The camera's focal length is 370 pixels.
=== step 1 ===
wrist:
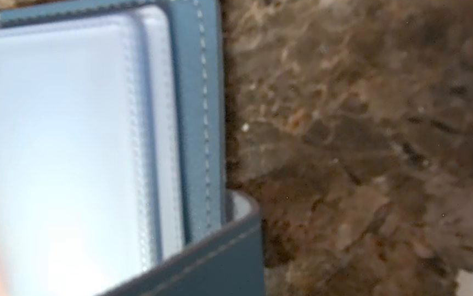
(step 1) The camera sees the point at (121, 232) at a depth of 84 millimeters.
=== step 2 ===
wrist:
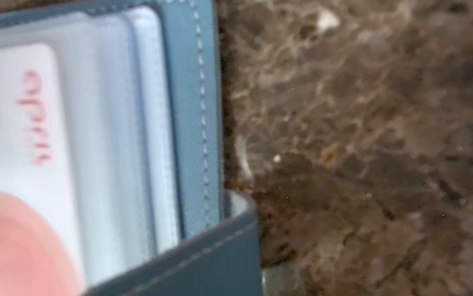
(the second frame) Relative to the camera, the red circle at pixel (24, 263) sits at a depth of 92 millimeters.
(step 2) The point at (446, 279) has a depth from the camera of 77 millimeters.
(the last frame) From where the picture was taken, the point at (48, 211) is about 87 millimeters away.
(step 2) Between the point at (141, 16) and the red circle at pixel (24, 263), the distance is 66 millimeters.
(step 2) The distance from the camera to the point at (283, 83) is 81 millimeters.
